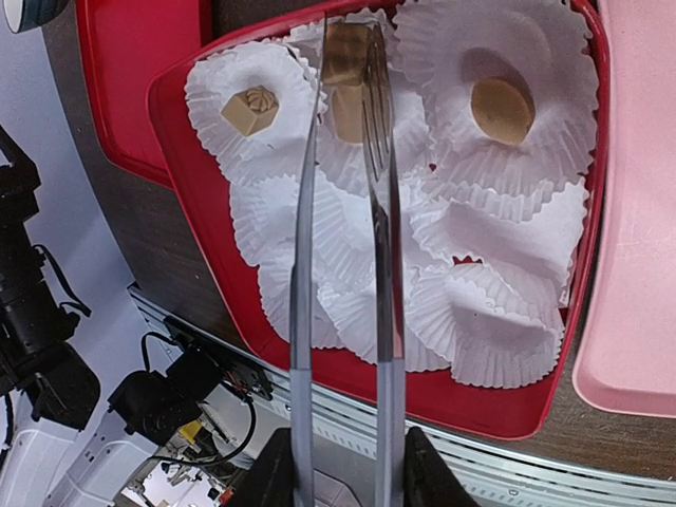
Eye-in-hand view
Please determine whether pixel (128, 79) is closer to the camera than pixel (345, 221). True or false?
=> False.
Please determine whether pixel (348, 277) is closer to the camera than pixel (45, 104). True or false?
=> True.
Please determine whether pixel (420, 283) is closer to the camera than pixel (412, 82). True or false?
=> False.
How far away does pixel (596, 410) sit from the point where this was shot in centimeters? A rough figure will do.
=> 18
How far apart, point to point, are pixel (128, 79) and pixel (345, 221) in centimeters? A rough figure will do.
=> 23
